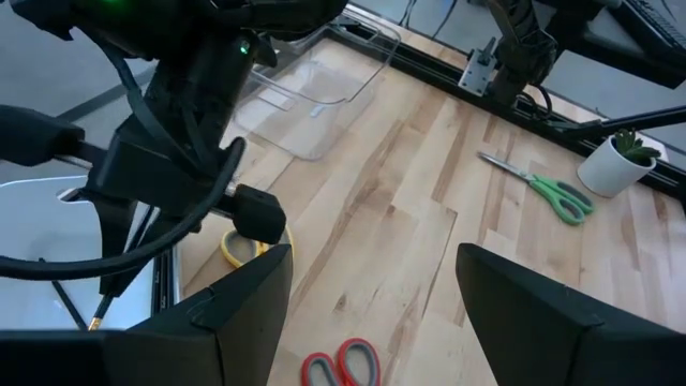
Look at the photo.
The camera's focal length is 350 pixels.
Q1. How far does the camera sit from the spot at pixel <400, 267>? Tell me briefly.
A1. The camera is 15.9 inches from the spot at pixel <400, 267>.

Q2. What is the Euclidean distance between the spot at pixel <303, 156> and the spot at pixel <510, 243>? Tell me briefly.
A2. Approximately 12.0 inches.

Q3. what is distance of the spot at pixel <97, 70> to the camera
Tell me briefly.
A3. Around 66.9 inches.

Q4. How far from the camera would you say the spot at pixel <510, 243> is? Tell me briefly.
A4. About 18.2 inches from the camera.

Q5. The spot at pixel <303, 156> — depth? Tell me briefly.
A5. Roughly 18.9 inches.

